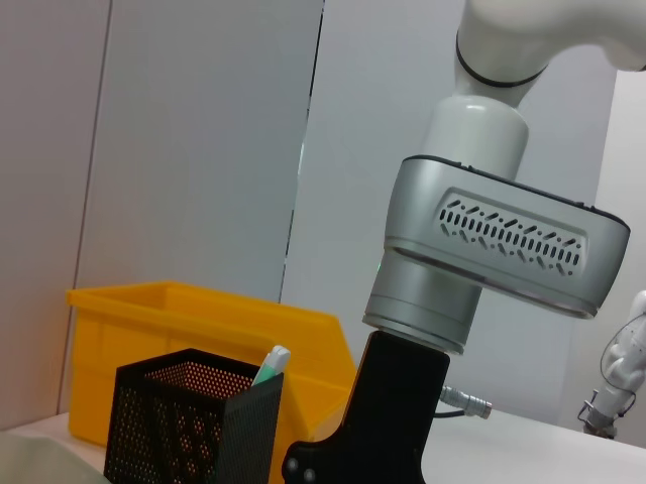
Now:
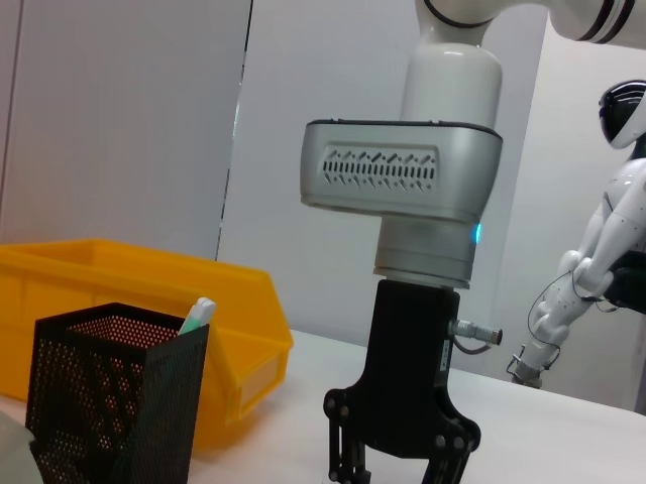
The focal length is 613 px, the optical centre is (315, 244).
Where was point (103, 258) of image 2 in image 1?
[174, 301]
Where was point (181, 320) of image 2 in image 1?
[255, 367]
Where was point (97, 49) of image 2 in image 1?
[172, 99]
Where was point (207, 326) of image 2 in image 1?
[281, 374]
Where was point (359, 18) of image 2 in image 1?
[424, 60]
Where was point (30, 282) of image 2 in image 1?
[107, 326]
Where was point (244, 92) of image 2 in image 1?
[309, 135]
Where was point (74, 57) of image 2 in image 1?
[151, 107]
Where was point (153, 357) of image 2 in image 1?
[231, 408]
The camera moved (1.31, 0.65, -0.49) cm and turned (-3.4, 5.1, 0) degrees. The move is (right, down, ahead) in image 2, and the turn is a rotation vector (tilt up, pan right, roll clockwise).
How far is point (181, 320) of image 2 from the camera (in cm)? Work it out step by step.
Match in image 1: (255, 367)
Lens distortion: small
Without the rotation = (255, 367) rotated by (3.4, -5.1, 0) degrees = (200, 331)
Parallax in x = 200 - 181 = 19 px
Pixels from centre = 200 - 315 = -115 px
Depth = (focal length · move right - pixels from centre · move ahead) / parallax = (613 · 1.31 - (-115) · (-0.49)) / 19 = (803.03 - 56.35) / 19 = 746.68 / 19 = 39.3 cm
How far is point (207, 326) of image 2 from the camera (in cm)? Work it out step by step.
Match in image 1: (281, 374)
Lens distortion: small
Without the rotation = (281, 374) rotated by (3.4, -5.1, 0) degrees = (227, 337)
Parallax in x = 227 - 207 = 20 px
Pixels from centre = 227 - 315 = -88 px
Depth = (focal length · move right - pixels from centre · move ahead) / parallax = (613 · 1.31 - (-88) · (-0.49)) / 20 = (803.03 - 43.12) / 20 = 759.91 / 20 = 38.0 cm
